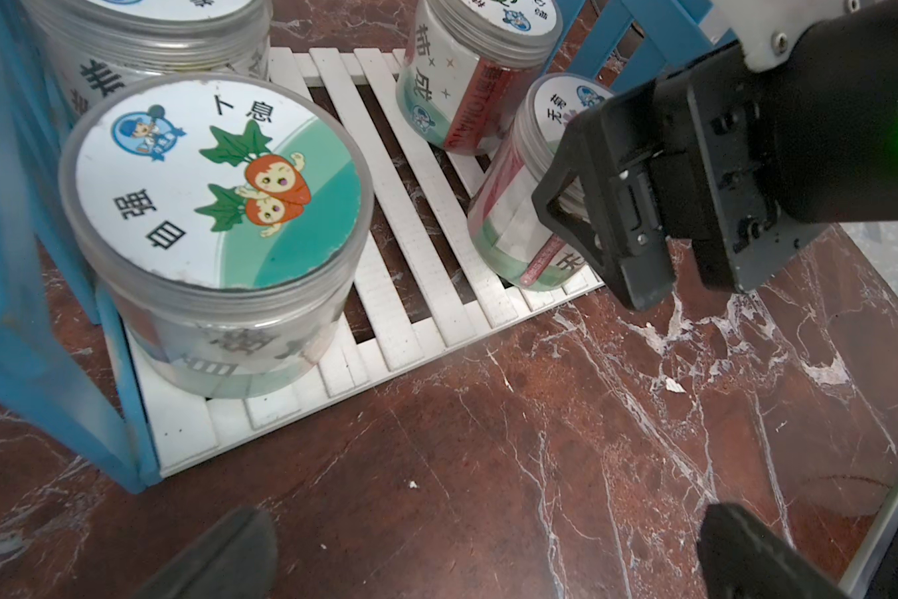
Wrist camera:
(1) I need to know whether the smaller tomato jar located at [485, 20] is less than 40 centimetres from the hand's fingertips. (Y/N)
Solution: Y
